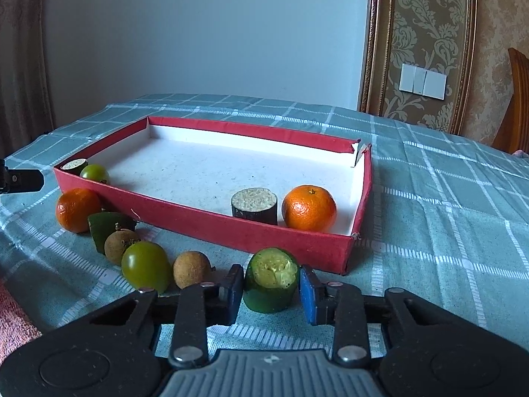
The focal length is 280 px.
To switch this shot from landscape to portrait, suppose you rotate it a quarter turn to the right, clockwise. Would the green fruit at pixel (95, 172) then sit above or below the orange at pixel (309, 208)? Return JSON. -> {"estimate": "above"}
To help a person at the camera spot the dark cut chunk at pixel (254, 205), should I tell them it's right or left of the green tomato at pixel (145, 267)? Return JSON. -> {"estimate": "right"}
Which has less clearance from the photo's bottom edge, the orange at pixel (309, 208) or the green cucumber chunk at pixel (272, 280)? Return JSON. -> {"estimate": "the green cucumber chunk"}
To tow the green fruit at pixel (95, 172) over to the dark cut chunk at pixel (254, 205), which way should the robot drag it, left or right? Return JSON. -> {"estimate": "right"}
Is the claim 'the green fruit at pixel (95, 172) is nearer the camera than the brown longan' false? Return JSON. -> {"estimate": "yes"}
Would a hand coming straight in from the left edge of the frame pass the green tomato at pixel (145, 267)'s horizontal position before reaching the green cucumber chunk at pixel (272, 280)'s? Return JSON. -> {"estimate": "yes"}
